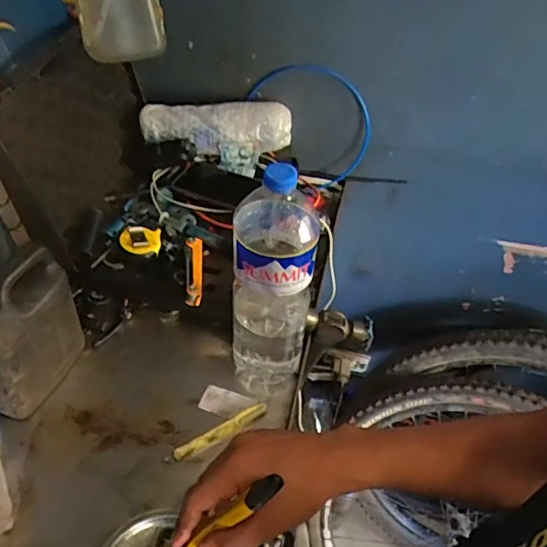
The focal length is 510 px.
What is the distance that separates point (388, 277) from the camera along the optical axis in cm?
110.9

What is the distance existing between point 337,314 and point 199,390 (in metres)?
0.210

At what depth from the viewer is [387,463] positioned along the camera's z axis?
16.30 inches

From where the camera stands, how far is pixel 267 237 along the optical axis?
0.567m

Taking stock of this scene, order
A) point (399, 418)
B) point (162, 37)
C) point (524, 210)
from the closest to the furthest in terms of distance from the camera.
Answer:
point (162, 37) → point (524, 210) → point (399, 418)

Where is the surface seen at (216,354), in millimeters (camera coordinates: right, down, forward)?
(-78, 112, 695)

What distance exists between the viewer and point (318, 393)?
131.5 cm

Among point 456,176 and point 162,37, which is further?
point 456,176

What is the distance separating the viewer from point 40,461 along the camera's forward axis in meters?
0.584

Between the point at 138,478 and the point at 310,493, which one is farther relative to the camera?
the point at 138,478

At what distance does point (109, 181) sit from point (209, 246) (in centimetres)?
22.3

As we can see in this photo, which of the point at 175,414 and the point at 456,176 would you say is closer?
the point at 175,414

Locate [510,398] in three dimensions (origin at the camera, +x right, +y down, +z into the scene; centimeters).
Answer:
(46.7, 24.5, 99.8)

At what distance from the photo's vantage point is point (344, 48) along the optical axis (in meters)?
0.877

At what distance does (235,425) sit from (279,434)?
0.618 ft

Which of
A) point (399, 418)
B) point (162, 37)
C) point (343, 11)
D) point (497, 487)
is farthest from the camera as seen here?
point (399, 418)

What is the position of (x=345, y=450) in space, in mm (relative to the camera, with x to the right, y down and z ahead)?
(60, 148, 424)

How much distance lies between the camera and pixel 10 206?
1.916 feet

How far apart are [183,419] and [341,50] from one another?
2.212 feet

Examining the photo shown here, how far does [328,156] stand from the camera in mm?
999

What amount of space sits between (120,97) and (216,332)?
42.4cm

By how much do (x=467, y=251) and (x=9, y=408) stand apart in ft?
2.742

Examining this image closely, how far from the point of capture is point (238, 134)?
0.844 m
